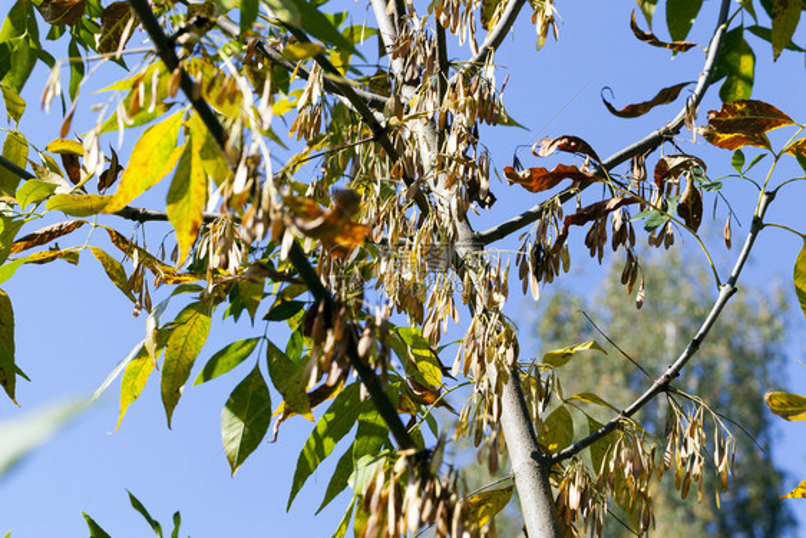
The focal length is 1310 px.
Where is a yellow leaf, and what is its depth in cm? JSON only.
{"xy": [187, 200], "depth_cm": 82.7}
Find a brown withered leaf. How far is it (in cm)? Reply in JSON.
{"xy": [545, 177], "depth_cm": 113.5}
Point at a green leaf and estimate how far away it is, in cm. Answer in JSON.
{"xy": [182, 352], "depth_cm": 105.9}
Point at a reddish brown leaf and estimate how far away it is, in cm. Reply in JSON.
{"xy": [647, 104], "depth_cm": 118.5}
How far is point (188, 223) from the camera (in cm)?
82.9
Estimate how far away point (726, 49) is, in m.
1.17
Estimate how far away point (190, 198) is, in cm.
82.7
